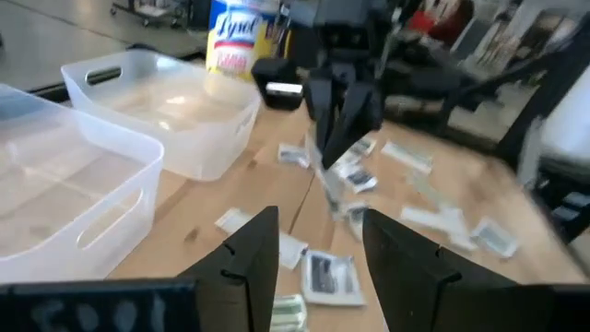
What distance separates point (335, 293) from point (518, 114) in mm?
606

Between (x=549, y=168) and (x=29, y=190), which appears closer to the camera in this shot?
(x=29, y=190)

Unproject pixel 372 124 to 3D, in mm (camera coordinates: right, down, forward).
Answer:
(69, -41, 273)

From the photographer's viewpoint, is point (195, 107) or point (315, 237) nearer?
point (315, 237)

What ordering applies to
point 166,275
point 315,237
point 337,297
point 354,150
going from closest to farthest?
point 166,275 → point 337,297 → point 315,237 → point 354,150

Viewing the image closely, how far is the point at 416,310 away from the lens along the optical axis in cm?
7.0

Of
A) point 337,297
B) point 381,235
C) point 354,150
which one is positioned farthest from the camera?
point 354,150

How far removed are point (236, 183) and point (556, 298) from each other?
37.4 centimetres

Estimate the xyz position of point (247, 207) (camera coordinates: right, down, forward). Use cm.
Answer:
(-6.0, 4.5, 35.9)

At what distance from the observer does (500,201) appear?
1.747 ft

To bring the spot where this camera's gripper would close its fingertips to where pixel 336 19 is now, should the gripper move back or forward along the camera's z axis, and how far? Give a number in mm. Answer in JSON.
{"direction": "forward", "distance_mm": 139}

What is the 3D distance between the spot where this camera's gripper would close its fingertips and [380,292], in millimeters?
30

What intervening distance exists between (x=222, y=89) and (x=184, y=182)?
14.3 cm

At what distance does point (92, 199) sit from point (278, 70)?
0.772ft

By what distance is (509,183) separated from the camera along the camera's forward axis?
23.96 inches

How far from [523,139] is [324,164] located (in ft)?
1.932

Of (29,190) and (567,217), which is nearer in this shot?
(29,190)

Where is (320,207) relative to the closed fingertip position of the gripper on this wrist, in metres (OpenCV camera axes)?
(0.020, 0.030, 0.284)

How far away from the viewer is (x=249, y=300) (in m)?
0.064

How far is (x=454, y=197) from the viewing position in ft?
1.654

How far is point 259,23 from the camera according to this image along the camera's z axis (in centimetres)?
47.0

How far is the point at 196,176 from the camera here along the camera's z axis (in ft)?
1.110

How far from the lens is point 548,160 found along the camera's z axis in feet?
2.080

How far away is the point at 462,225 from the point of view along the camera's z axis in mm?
439

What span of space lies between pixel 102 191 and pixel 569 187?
845 mm

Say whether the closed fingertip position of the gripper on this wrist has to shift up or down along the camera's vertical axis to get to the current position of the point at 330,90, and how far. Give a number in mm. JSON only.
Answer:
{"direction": "up", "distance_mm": 92}

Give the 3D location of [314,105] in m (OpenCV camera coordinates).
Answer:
(0.016, -0.059, 0.278)
